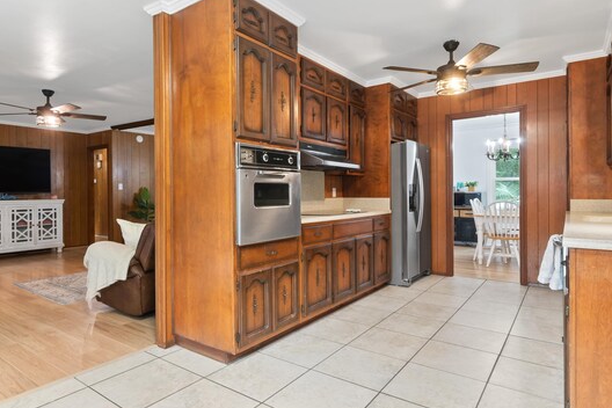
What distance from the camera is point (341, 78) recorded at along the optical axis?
4176mm

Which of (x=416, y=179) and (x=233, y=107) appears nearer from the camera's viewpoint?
(x=233, y=107)

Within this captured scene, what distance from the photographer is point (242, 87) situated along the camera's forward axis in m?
2.48

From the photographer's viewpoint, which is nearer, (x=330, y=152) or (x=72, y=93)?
(x=330, y=152)

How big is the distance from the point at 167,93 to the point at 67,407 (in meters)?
2.02

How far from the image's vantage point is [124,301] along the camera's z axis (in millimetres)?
3380

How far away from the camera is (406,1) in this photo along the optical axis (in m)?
2.76

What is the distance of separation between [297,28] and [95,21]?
1.63 m

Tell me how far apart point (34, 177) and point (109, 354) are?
5.91 meters

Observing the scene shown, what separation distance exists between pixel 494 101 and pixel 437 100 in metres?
0.68

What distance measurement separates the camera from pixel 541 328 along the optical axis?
312 centimetres

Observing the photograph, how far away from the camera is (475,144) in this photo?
334 inches

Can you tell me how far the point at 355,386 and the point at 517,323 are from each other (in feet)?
5.97

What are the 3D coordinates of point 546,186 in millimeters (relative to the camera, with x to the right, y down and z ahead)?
(2742, -207, 4400)

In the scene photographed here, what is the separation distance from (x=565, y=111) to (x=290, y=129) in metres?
3.33

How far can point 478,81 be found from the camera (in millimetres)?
4612

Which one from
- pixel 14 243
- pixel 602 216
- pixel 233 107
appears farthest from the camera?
pixel 14 243

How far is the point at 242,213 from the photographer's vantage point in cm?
242

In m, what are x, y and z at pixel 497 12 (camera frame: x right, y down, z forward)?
(1.47, -1.47, 2.94)

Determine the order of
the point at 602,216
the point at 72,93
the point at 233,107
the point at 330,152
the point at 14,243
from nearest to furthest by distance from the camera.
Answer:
the point at 233,107 → the point at 602,216 → the point at 330,152 → the point at 72,93 → the point at 14,243

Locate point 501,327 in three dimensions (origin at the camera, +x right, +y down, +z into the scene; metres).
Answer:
(1.59, 1.01, 3.15)

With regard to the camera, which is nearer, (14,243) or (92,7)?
(92,7)

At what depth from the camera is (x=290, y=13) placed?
286cm
